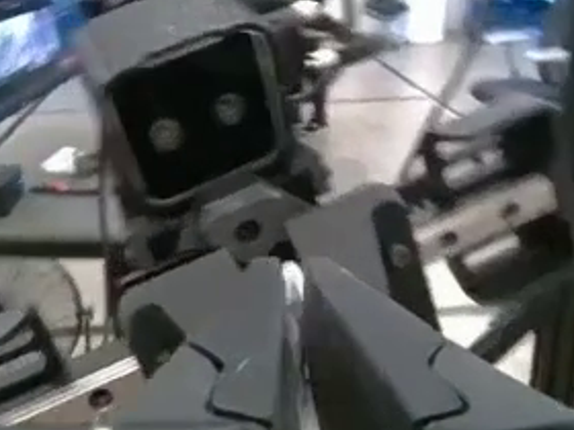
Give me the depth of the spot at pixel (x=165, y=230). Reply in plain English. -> About 19.3 centimeters.
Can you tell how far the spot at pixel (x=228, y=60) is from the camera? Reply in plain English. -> I'd estimate 18.4 centimeters.
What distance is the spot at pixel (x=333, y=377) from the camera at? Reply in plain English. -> Its depth is about 8.8 centimeters.
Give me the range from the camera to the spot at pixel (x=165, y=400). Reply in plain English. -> About 6.3 centimeters.
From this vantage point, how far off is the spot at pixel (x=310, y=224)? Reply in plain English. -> 18.6 centimeters.
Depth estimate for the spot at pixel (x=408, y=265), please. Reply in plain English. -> That's 18.9 centimeters.
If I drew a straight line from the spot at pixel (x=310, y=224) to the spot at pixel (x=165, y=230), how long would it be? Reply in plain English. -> That's roughly 4.3 centimeters.
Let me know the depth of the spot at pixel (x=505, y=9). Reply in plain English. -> About 560.1 centimeters.
